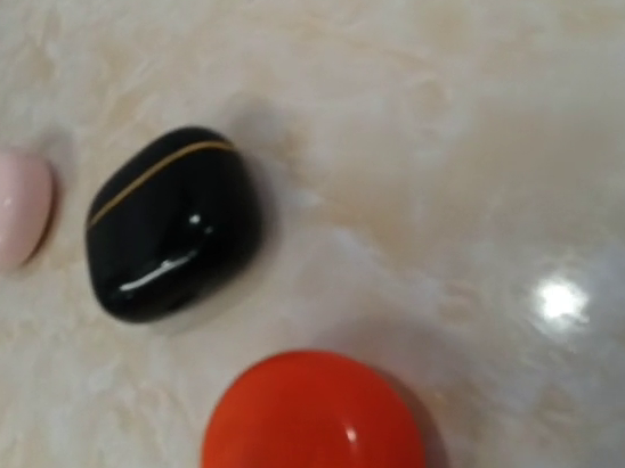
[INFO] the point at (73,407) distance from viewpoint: 6.9 inches
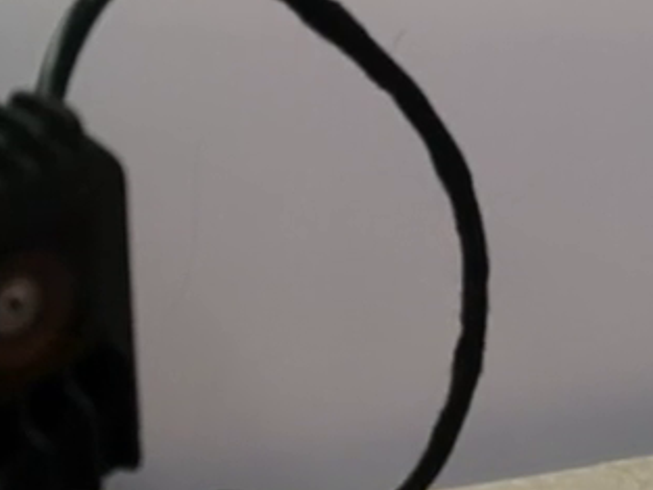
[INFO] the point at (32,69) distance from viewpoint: 22.8 inches
